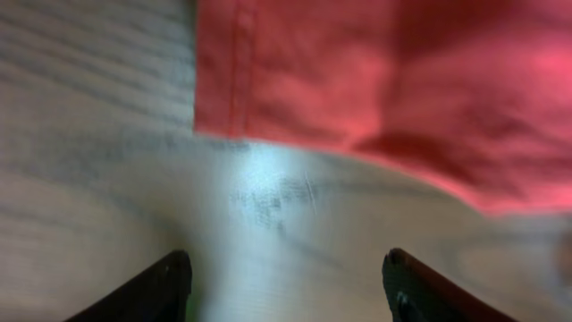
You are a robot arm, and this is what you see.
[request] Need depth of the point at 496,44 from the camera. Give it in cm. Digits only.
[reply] 10.4
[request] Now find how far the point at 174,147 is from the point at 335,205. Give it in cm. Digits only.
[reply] 8.1
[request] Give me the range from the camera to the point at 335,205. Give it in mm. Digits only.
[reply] 146
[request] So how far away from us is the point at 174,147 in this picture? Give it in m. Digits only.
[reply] 0.124
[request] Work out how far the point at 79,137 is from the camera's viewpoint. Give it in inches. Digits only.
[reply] 4.7
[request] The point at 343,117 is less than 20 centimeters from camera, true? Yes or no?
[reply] Yes
